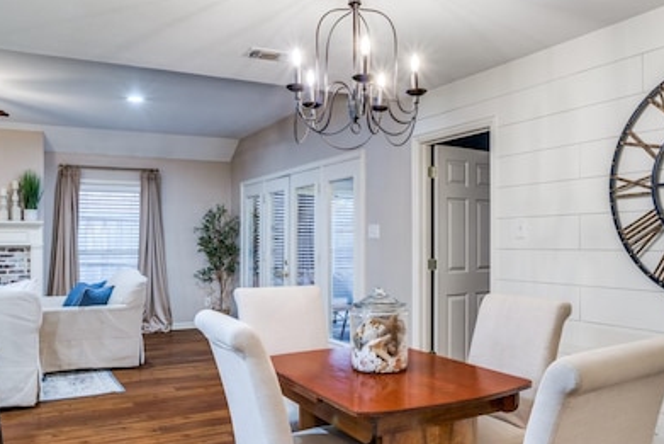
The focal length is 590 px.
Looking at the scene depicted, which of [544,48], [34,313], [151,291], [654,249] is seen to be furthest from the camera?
[151,291]

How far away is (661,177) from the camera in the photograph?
9.07 feet

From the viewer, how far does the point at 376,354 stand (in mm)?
2223

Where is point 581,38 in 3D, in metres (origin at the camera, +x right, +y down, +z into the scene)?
(1.36, -1.00, 3.20)

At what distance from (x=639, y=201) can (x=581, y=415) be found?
1924 mm

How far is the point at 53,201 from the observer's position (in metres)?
7.47

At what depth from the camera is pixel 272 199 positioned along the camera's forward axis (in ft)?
23.2

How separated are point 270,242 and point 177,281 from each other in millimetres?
1787

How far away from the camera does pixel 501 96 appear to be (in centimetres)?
373

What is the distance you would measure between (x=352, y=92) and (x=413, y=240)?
6.97ft

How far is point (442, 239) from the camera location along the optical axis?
4462 millimetres

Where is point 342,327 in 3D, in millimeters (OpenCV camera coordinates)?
(103, 1022, 5683)

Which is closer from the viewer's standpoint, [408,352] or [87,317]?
[408,352]

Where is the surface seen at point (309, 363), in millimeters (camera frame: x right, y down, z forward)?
(-89, 583, 2424)

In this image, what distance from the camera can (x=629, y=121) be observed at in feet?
9.59

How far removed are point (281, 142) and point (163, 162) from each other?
2120 mm

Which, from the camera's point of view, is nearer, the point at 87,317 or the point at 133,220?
the point at 87,317

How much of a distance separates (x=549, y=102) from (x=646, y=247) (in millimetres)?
1030

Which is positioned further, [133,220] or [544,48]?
[133,220]

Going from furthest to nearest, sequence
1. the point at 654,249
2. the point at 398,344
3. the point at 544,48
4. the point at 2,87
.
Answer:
1. the point at 2,87
2. the point at 544,48
3. the point at 654,249
4. the point at 398,344

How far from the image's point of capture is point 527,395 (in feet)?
8.28

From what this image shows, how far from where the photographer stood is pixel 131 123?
697 centimetres

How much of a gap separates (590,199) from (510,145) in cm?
69
